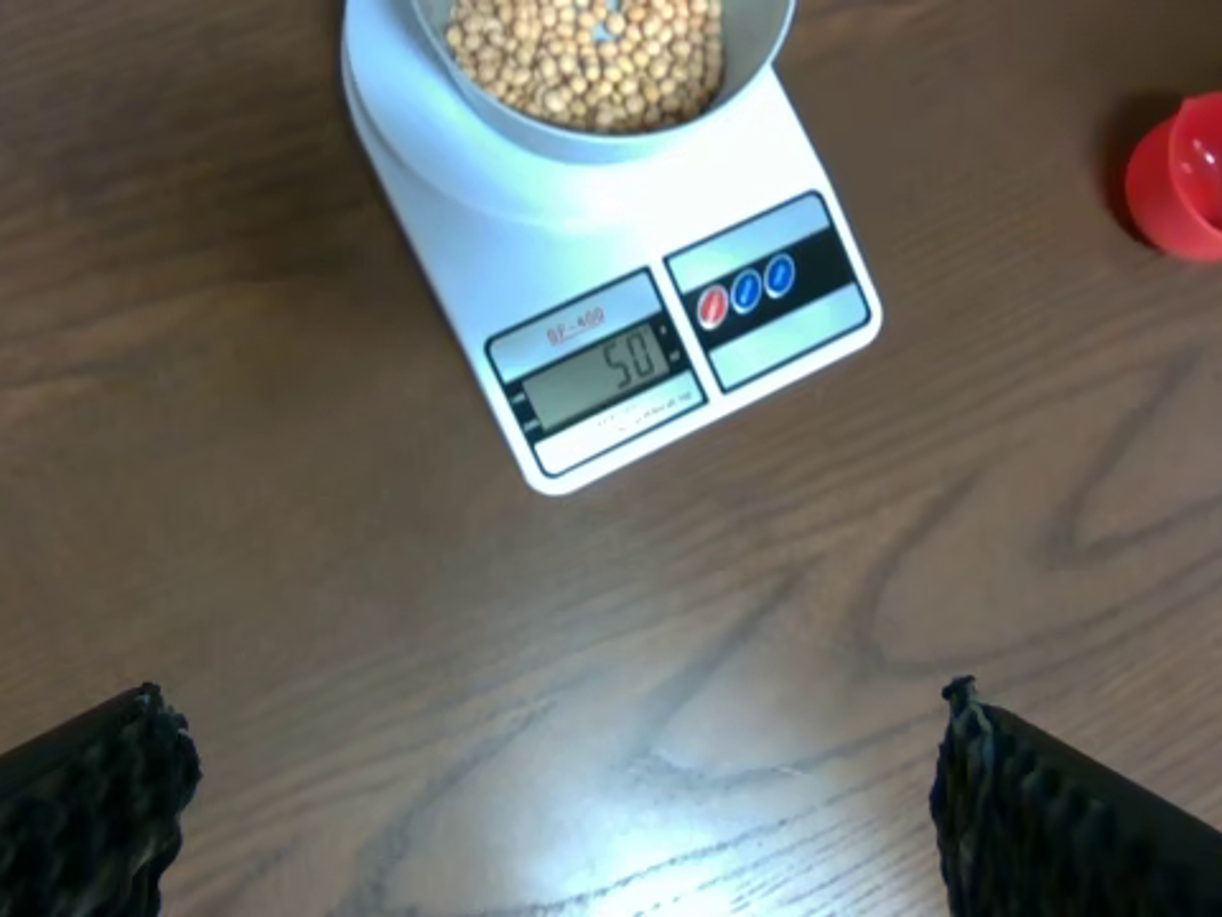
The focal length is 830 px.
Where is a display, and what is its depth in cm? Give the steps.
Pixel: (619, 365)
Edges: (534, 405), (661, 346)
Size in pixels = √((661 - 534)² + (405 - 346)²) = 140 px
Physical size ≈ 5.2 cm
Distance from the camera = focal length × physical size / size in pixels = 830 × 5.2 / 140 = 30.8 cm
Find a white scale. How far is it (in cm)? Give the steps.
Pixel: (653, 281)
Edges: (423, 264), (780, 90)
Size in pixels = √((780 - 423)² + (264 - 90)²) = 397 px
Physical size ≈ 15.0 cm
Distance from the camera = focal length × physical size / size in pixels = 830 × 15.0 / 397 = 31.4 cm
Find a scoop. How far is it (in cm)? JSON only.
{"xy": [1213, 174], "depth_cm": 34.0}
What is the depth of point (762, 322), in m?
0.310
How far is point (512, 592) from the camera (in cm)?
31.1
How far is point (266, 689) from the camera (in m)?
0.298
